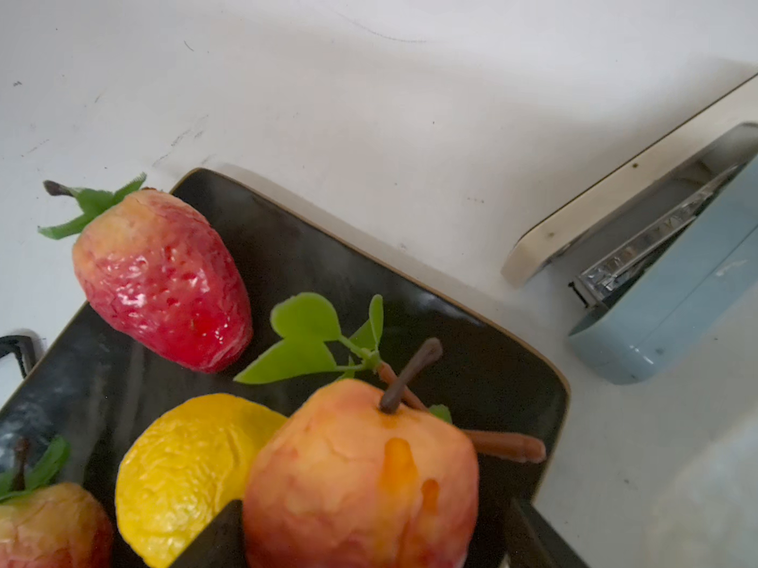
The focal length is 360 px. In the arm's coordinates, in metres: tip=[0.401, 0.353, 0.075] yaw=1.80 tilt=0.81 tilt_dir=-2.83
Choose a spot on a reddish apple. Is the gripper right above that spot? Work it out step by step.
Reddish apple: at (353, 474)
Where the gripper would land: (373, 519)
Error right in the image ≈ -0.001 m
Error up in the image ≈ 0.012 m
Image right, in the arm's axes = (cos(yaw), sin(yaw)) = (cos(1.80), sin(1.80)) = (-0.227, 0.974)
Image up, in the arm's axes = (-sin(yaw), cos(yaw)) = (-0.974, -0.227)
Move = error right · image right + error up · image up = -0.001 · (-0.227, 0.974) + 0.012 · (-0.974, -0.227) = (-0.011, -0.004) m
Target = tip + move = (0.401, 0.353) + (-0.011, -0.004) = (0.390, 0.349) m
Length of the move = √((-0.011)² + (-0.004)²) = 0.012 m
Lined up (within 0.02 m)? 0.012 < 0.02, so yes
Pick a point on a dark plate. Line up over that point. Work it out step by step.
Dark plate: at (296, 251)
Where the gripper would land: (373, 519)
Error right in the image ≈ -0.039 m
Error up in the image ≈ 0.097 m
Image right, in the arm's axes = (cos(yaw), sin(yaw)) = (cos(1.80), sin(1.80)) = (-0.227, 0.974)
Image up, in the arm's axes = (-sin(yaw), cos(yaw)) = (-0.974, -0.227)
Move = error right · image right + error up · image up = -0.039 · (-0.227, 0.974) + 0.097 · (-0.974, -0.227) = (-0.086, -0.060) m
Target = tip + move = (0.401, 0.353) + (-0.086, -0.060) = (0.315, 0.293) m
Length of the move = √((-0.086)² + (-0.060)²) = 0.105 m
Already lined up (within 0.02 m)? 0.105 ≥ 0.02, so no
